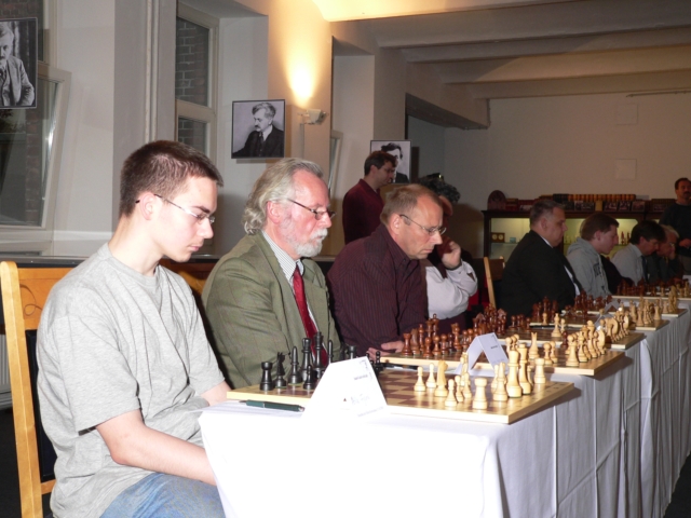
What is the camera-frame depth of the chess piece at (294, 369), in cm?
212.7
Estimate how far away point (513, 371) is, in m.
1.988
